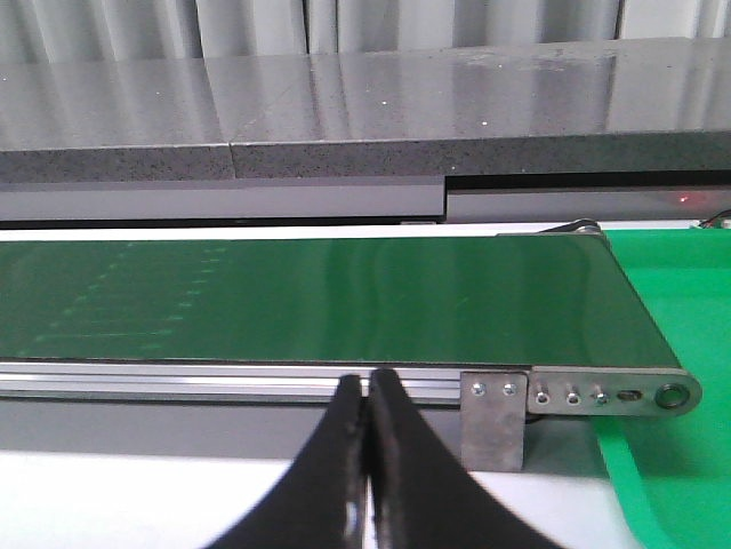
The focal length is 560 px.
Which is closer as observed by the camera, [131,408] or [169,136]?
[131,408]

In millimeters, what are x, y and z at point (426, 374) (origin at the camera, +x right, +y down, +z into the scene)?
(34, 59, 293)

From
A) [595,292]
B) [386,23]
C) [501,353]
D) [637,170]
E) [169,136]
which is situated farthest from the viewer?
[386,23]

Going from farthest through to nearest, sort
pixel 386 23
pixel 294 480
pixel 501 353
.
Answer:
pixel 386 23
pixel 501 353
pixel 294 480

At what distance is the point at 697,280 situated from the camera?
47.1 centimetres

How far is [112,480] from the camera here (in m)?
0.33

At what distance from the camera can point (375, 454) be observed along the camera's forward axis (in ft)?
0.29

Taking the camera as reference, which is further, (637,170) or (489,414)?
(637,170)

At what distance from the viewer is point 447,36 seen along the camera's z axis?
3.580ft

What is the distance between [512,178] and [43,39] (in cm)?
106.8

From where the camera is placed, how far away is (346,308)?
1.121 ft

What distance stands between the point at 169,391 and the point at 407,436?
0.26 metres

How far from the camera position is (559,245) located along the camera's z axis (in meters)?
0.40

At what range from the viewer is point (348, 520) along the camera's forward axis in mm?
66

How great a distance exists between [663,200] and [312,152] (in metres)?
0.36

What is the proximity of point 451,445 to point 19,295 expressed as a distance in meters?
0.30

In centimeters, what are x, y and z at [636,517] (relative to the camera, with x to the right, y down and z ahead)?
(12.3, 11.4, 25.4)

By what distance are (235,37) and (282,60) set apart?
169 millimetres

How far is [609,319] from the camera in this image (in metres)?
0.32

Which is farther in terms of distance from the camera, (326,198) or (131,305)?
(326,198)

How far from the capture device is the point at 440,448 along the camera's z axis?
83 millimetres

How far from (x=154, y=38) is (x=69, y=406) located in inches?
39.14

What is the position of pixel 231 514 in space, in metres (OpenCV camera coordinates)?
(-0.070, 0.135, 0.303)
